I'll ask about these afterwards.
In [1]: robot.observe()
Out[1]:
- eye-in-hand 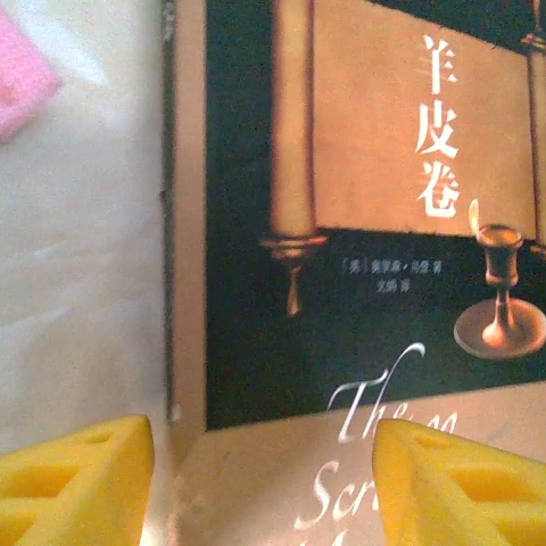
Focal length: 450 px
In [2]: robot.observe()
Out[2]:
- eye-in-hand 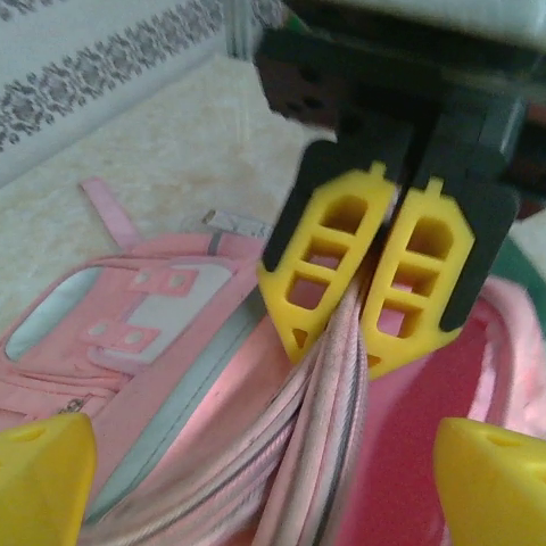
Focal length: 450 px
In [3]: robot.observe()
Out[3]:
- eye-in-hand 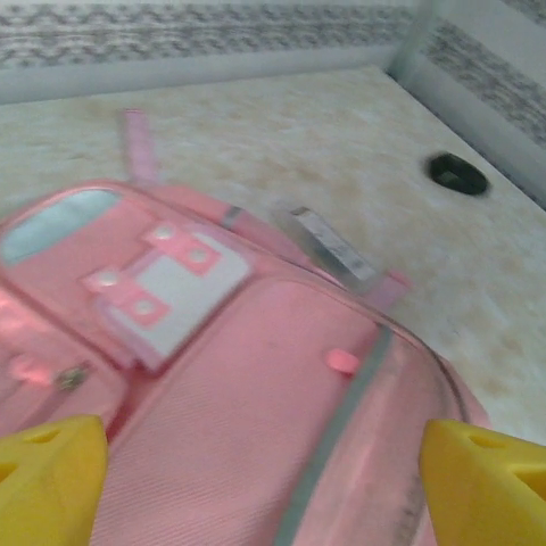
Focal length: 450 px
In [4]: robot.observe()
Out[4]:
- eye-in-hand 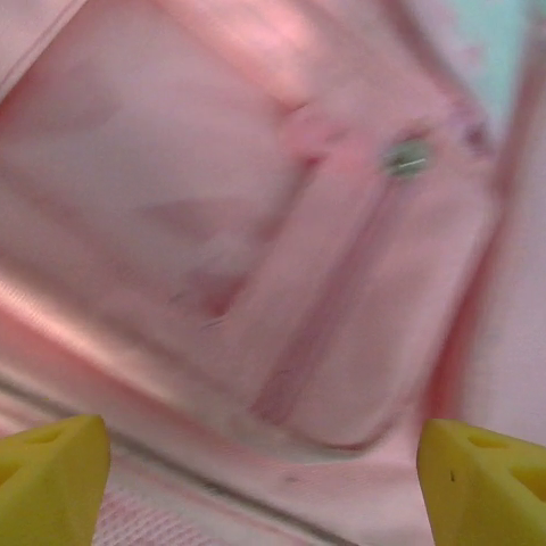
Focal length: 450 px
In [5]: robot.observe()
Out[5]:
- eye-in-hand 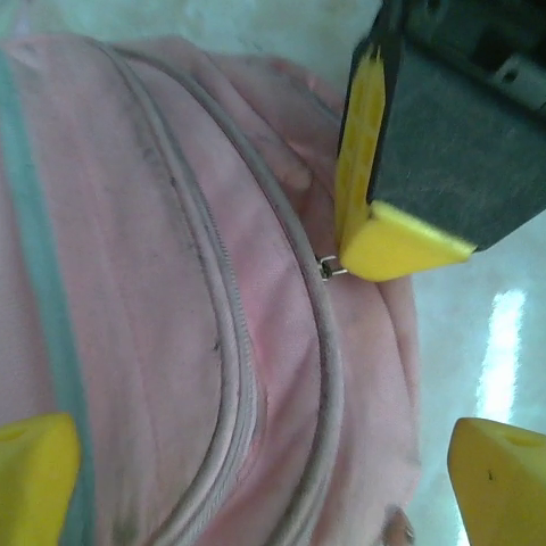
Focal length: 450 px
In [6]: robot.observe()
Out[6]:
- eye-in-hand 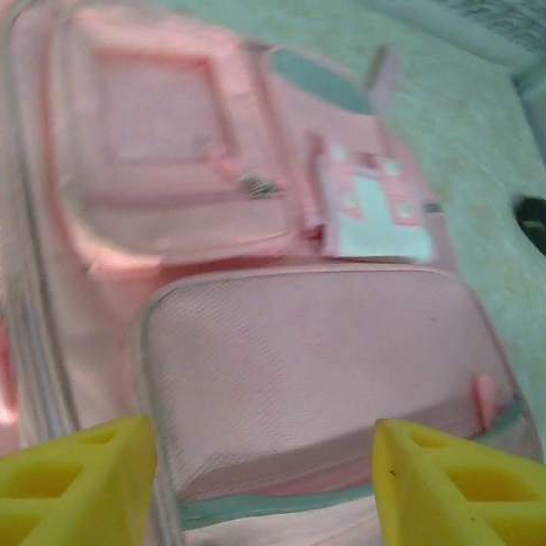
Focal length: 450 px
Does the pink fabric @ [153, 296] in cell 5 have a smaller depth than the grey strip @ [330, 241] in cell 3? yes
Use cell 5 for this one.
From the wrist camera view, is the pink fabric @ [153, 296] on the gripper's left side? yes
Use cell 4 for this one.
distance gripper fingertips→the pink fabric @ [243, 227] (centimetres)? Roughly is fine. approximately 7 cm
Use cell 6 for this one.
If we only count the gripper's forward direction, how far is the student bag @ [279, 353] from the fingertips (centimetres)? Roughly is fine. approximately 9 cm
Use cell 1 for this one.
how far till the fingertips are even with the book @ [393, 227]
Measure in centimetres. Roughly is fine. approximately 4 cm
